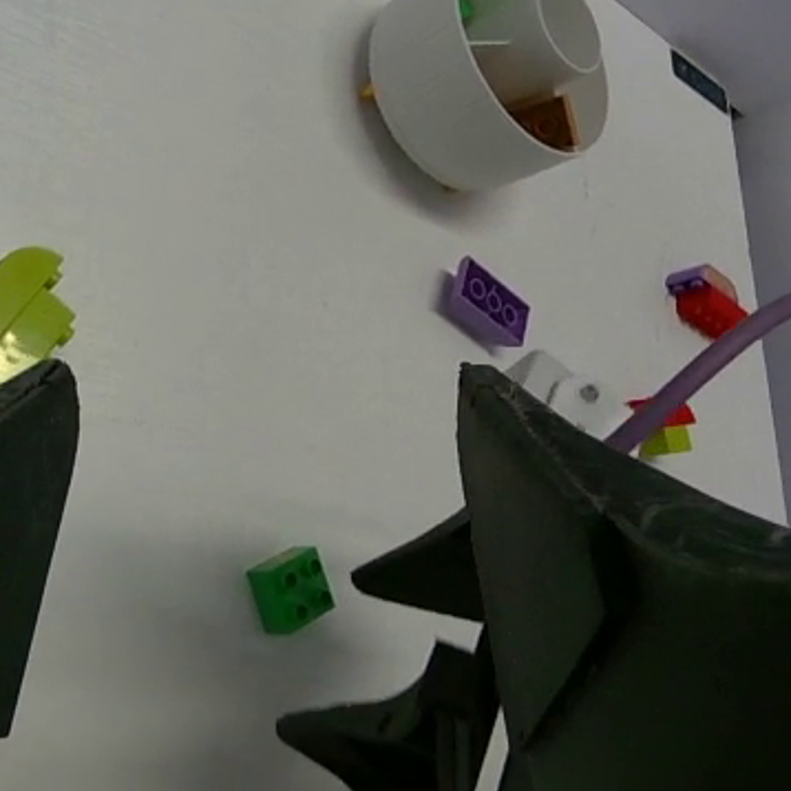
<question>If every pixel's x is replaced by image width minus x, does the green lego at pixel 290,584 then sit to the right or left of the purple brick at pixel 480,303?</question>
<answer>right</answer>
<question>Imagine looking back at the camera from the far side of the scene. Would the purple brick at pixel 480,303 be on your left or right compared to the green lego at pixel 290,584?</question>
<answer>left</answer>
